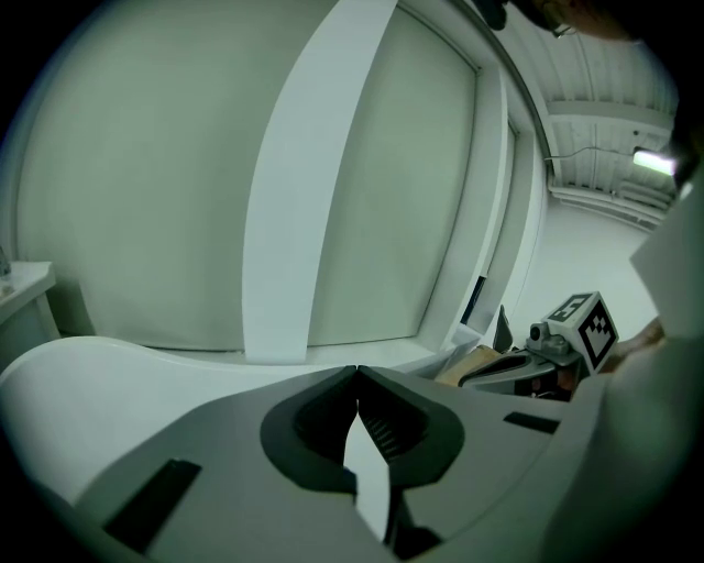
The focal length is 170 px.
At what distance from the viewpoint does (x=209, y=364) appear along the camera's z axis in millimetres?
426

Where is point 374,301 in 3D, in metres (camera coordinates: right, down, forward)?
(0.106, 0.104, 0.842)

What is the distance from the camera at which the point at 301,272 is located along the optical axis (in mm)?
467

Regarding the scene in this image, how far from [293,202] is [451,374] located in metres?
0.934

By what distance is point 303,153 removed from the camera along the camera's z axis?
352 mm

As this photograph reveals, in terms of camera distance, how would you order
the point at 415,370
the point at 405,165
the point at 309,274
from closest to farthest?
the point at 309,274 < the point at 405,165 < the point at 415,370

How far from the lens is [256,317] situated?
1.492 feet

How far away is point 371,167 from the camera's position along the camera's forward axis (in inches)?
23.08

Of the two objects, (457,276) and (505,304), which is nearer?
(457,276)

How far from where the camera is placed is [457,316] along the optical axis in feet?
3.062

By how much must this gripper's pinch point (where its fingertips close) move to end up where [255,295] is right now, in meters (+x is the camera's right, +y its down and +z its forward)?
(-0.287, -0.014, 0.323)

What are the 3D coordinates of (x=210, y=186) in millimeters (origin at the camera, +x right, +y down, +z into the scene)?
(-455, -303, 388)

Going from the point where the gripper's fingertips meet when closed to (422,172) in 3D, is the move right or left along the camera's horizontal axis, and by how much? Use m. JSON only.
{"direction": "right", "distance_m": 0.325}

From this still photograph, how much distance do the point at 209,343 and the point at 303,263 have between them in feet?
1.849

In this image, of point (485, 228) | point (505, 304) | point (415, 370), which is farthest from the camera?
point (505, 304)

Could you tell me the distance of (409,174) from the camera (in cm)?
66.1

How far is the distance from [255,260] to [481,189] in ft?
3.865

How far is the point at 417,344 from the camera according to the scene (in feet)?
3.428

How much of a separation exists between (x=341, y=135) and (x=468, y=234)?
0.868 metres

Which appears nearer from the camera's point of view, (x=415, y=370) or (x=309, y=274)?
(x=309, y=274)

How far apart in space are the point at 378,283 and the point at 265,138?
708 mm

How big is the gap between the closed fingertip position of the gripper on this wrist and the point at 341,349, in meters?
0.781

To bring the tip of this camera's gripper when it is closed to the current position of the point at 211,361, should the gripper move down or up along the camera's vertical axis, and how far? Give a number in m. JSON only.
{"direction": "down", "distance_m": 0.226}

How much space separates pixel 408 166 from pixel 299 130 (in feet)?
1.702

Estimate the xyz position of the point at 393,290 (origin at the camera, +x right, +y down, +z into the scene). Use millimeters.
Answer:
(210, 50, 868)

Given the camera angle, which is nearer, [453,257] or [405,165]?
[405,165]

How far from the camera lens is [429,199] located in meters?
0.754
